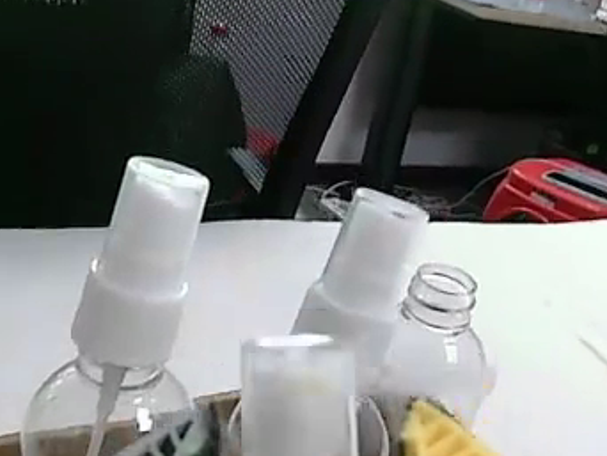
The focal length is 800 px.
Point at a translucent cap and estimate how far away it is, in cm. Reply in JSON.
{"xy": [364, 275], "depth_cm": 18.2}
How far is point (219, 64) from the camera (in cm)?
54.2
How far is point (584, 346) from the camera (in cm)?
43.4
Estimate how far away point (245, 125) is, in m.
0.61
